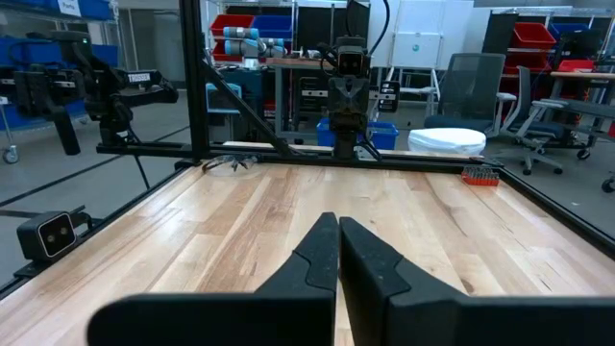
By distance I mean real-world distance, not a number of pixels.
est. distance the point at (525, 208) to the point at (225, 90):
66.4 cm
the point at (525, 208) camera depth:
56.9 cm
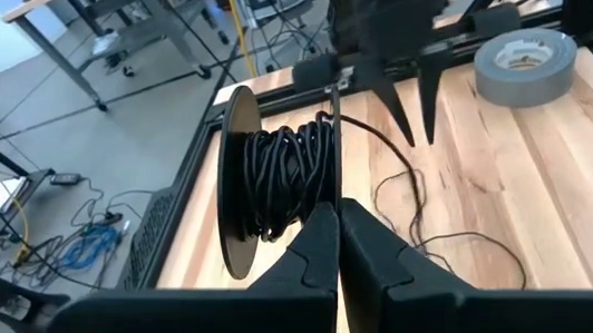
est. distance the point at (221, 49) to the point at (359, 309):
338.0 cm
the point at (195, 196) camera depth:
71.4 cm
